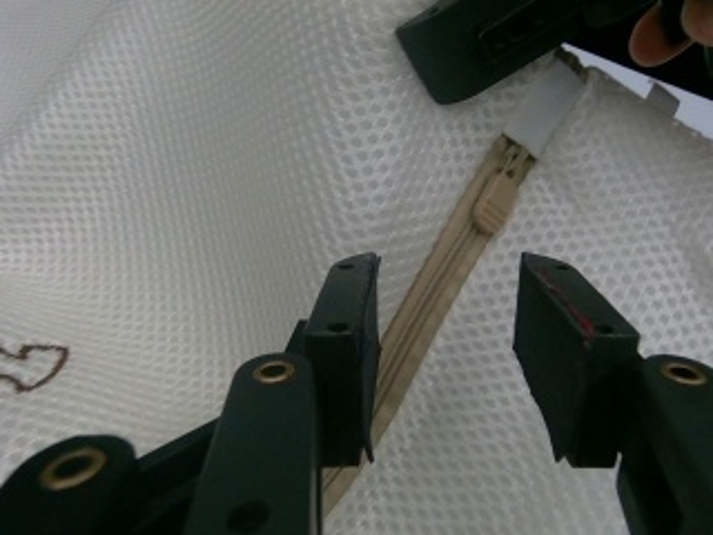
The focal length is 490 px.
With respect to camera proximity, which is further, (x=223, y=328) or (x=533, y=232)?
(x=223, y=328)

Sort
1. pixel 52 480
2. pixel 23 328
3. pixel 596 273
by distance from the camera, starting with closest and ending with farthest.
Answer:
pixel 52 480
pixel 596 273
pixel 23 328

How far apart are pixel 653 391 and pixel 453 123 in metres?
0.099

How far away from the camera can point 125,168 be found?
0.193 metres

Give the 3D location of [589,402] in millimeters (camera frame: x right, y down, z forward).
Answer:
(34, 20, 67)

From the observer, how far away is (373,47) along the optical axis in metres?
0.136

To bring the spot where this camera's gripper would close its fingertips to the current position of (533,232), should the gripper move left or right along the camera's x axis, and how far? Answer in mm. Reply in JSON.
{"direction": "right", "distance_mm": 33}

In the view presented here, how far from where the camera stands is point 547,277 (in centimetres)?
8.7

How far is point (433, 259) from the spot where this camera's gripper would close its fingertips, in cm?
3.2

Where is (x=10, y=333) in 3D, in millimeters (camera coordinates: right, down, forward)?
(-112, 21, 168)

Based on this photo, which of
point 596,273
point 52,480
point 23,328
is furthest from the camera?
point 23,328

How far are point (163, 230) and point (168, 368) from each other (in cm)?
5.3

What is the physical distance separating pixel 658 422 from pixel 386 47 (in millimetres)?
117

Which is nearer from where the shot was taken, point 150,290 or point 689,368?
point 689,368

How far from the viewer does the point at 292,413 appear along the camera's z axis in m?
0.063

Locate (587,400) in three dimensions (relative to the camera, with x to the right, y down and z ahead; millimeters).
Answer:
(34, 19, 67)

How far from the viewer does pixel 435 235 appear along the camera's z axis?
5.69 inches

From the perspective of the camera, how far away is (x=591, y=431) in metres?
0.069

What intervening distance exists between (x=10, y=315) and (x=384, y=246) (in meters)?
0.130

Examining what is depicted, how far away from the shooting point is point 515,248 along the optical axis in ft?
0.460

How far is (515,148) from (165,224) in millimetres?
129

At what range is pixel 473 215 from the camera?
14.0 centimetres

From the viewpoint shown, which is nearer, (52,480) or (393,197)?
(52,480)

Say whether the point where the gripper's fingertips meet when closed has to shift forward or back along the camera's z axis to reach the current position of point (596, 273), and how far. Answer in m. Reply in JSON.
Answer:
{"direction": "forward", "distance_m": 0.024}

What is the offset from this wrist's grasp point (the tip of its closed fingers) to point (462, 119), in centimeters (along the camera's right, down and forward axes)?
(1.1, -5.1, 2.6)

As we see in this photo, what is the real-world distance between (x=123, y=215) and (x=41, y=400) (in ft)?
0.234

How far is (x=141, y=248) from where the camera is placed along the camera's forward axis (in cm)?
18.8
